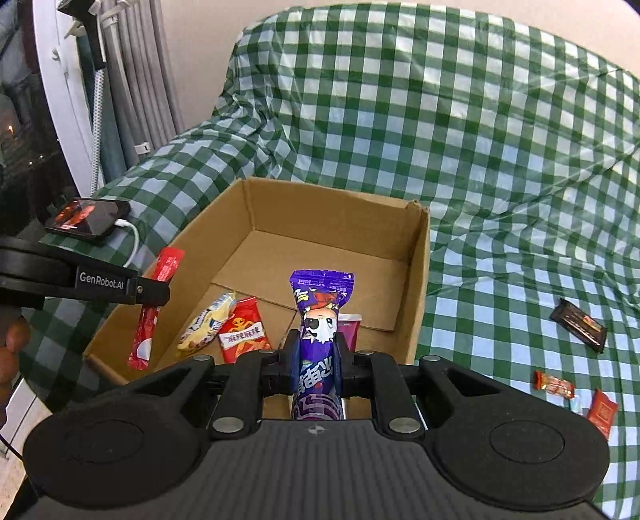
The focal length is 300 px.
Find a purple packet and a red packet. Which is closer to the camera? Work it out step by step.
Purple packet: pixel (321, 293), depth: about 15.8 cm
Red packet: pixel (243, 335), depth: about 34.3 cm
Compare the depths: 15.8 < 34.3
Closer: purple packet
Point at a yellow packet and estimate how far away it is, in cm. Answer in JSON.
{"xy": [203, 329], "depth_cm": 32.5}
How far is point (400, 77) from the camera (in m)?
0.480
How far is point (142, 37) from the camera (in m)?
0.598
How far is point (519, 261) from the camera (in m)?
0.449
